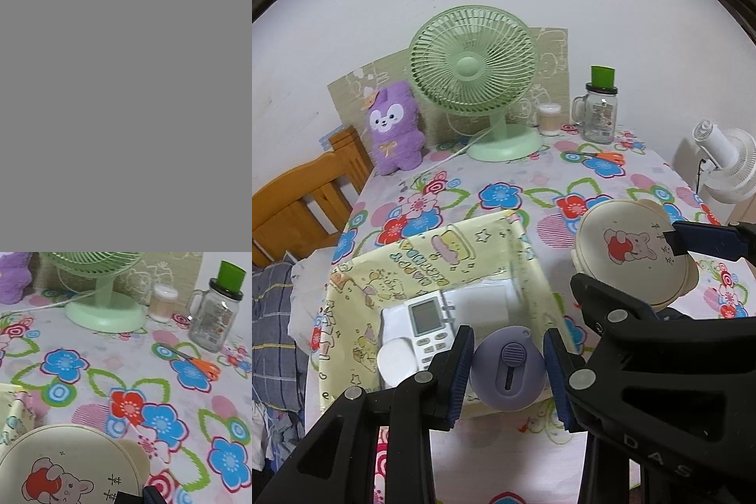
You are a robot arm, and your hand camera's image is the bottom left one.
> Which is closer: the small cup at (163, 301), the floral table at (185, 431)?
floral table
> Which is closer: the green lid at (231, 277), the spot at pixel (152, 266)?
green lid at (231, 277)
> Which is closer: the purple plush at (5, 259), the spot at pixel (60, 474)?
spot at pixel (60, 474)
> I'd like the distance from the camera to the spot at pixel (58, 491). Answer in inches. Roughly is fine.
4
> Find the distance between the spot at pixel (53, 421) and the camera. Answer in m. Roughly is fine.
0.29
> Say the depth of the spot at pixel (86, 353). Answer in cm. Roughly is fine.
41
